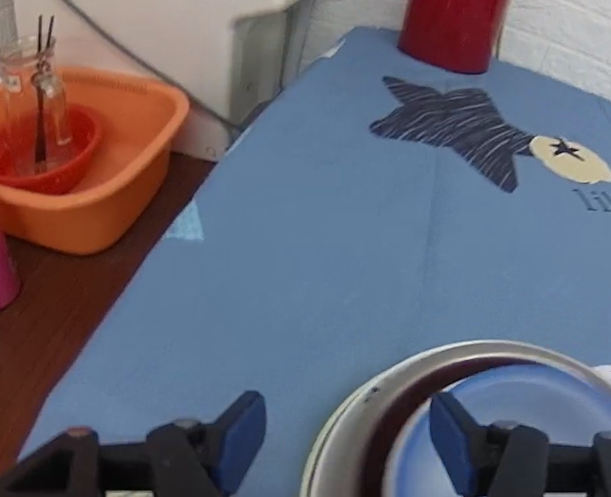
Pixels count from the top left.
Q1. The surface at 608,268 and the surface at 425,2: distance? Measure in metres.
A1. Estimated: 0.421 metres.

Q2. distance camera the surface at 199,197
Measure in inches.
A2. That's 13.9 inches.

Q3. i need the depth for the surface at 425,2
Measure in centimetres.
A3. The depth is 57.6 centimetres.

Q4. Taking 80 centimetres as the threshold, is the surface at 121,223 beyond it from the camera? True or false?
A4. False

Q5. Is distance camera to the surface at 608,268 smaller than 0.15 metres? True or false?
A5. False

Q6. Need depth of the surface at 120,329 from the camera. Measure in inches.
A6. About 10.5 inches.

